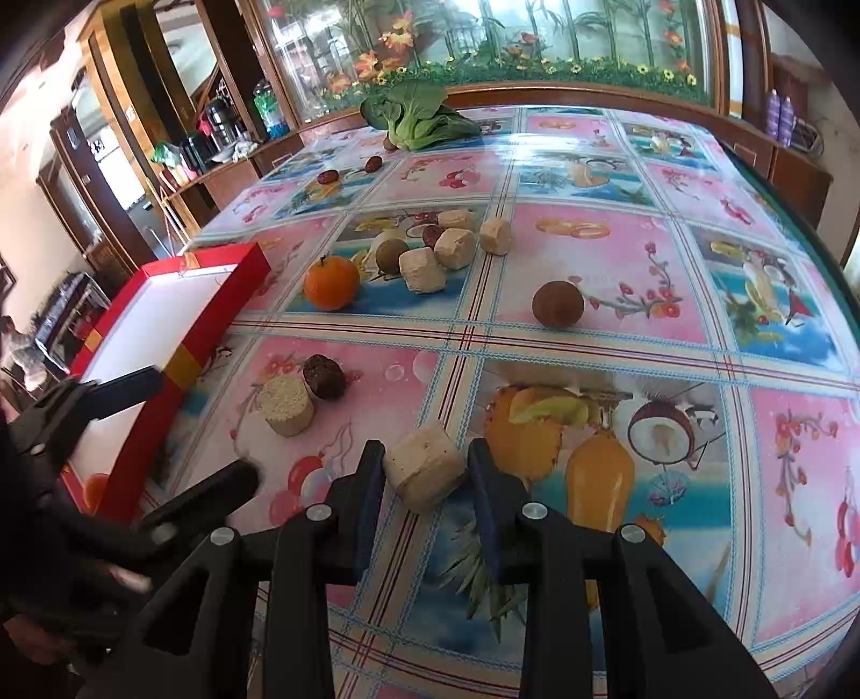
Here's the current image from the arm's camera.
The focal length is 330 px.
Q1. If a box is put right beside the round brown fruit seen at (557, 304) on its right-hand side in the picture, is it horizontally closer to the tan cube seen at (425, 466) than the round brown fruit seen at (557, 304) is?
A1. No

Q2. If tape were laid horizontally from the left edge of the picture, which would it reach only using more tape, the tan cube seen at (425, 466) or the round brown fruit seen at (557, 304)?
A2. The round brown fruit

